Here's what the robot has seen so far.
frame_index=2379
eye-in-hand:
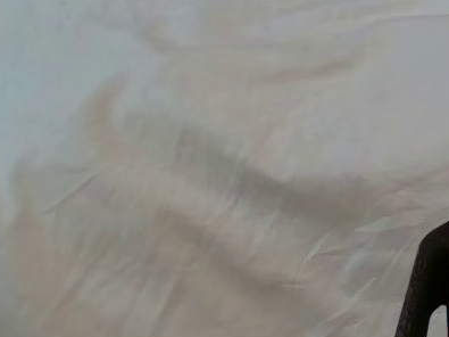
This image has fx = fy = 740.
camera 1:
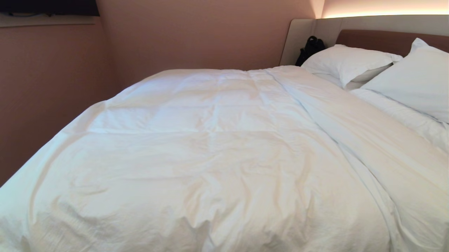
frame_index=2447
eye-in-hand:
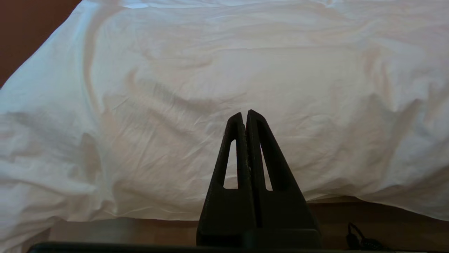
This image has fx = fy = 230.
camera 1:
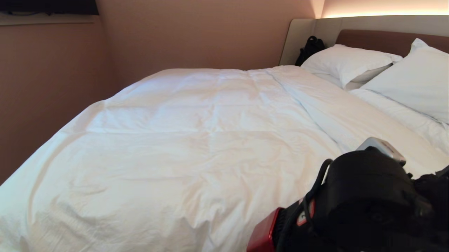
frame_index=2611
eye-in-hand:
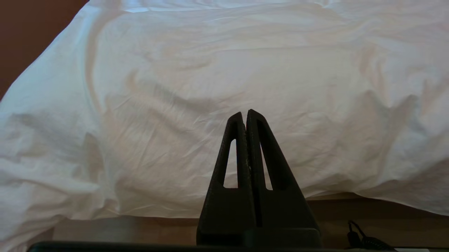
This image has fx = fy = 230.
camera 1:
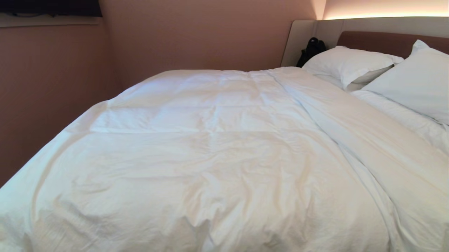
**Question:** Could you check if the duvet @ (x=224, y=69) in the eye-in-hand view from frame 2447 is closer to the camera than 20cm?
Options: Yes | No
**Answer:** No

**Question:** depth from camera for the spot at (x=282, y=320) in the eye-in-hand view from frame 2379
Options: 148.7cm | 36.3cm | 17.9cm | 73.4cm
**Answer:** 36.3cm

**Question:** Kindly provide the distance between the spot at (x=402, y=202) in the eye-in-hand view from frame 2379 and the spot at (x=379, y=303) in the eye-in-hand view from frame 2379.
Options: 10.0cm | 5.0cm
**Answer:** 5.0cm

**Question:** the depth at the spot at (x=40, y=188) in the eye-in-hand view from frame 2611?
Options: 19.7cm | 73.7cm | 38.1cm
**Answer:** 38.1cm

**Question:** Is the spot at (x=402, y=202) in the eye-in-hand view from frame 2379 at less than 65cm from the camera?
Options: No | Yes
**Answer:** Yes

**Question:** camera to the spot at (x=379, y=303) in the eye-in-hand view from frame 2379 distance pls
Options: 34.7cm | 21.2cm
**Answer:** 34.7cm

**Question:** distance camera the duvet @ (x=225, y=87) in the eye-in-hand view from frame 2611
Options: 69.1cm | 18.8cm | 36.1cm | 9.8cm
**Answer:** 36.1cm

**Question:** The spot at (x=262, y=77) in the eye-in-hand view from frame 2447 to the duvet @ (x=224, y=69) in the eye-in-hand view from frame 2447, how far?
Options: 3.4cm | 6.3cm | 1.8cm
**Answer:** 6.3cm

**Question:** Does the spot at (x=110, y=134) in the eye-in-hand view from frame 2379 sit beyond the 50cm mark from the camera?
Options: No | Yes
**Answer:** No

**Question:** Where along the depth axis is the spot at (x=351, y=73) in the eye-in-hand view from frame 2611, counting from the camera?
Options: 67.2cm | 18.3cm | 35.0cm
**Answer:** 35.0cm

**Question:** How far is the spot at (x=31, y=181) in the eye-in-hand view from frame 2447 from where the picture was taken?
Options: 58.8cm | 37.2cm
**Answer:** 37.2cm

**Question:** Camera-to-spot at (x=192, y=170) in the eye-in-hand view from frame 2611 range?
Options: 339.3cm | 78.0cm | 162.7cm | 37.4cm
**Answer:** 37.4cm

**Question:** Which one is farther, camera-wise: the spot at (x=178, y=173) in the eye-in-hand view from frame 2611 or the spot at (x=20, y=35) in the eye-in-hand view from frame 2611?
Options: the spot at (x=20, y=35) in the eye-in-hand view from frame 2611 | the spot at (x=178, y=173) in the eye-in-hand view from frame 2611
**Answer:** the spot at (x=20, y=35) in the eye-in-hand view from frame 2611

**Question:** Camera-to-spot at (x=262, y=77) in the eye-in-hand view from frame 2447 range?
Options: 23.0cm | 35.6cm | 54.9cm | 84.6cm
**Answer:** 35.6cm

